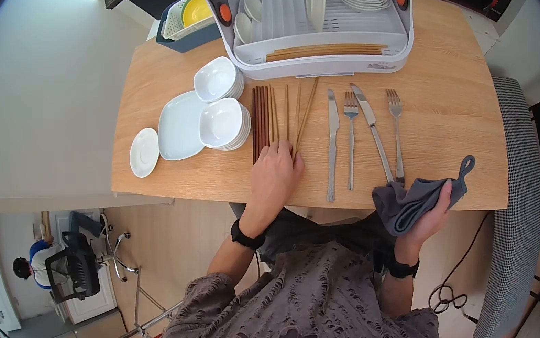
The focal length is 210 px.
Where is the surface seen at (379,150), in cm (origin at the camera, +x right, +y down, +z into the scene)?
(20.9, -3.9, 36.7)

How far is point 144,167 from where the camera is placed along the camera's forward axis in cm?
53.8

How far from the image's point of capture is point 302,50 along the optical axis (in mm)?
393

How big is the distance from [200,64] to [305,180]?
465mm

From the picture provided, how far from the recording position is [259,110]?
1.491 ft

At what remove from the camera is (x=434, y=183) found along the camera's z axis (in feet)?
0.819

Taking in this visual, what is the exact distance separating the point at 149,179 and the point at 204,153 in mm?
213

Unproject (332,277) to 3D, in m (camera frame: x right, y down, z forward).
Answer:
(0.115, 0.195, 0.336)

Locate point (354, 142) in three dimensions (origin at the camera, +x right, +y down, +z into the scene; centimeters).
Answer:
(16.1, -5.3, 38.2)

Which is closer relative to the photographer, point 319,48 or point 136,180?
point 319,48

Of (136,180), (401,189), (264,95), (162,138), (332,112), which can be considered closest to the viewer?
(401,189)

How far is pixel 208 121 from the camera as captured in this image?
1.398ft

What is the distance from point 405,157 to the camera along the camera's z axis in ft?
1.150

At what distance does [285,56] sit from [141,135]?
17.99 inches

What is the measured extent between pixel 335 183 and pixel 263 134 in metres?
0.181

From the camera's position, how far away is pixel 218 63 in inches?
16.51

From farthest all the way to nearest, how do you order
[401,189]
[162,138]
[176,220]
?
[176,220] > [162,138] > [401,189]

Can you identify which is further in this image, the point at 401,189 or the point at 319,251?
the point at 319,251

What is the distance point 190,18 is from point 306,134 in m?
0.494

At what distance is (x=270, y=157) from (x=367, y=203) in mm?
200

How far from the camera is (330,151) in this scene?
395mm

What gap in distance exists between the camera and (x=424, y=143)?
1.109ft

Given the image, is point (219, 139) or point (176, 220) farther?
point (176, 220)
